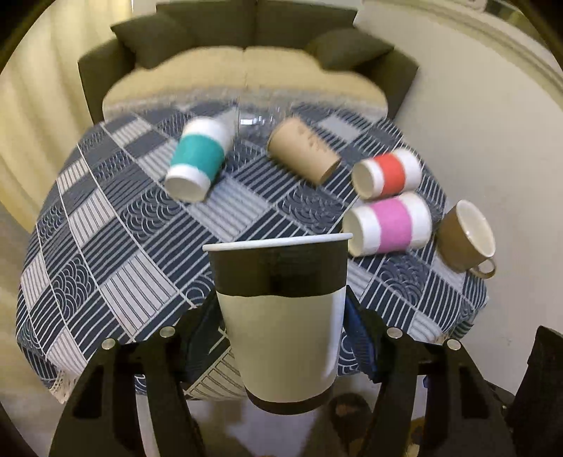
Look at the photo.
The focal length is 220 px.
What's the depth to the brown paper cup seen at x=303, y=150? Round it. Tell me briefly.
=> Depth: 26 centimeters.
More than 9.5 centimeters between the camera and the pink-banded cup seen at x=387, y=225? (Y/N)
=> Y
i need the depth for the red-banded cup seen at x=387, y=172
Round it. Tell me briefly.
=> I'd say 26 centimeters.
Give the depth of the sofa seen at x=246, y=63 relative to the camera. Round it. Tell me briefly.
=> That's 64 centimeters.
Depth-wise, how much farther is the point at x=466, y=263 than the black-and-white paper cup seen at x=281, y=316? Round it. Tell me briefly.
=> The point at x=466, y=263 is 16 centimeters farther back.
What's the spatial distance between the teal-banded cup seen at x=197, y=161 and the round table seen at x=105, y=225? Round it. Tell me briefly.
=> Close to 16 centimeters.
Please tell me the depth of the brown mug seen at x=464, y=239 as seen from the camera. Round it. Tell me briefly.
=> It's roughly 22 centimeters from the lens.
